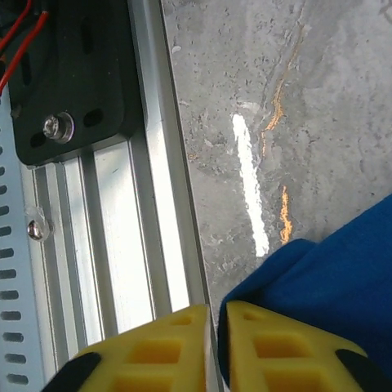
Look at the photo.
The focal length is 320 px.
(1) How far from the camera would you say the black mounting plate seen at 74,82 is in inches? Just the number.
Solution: 5
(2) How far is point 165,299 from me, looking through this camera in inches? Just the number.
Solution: 5
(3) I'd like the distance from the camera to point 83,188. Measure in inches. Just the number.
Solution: 6
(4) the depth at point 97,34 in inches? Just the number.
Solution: 5
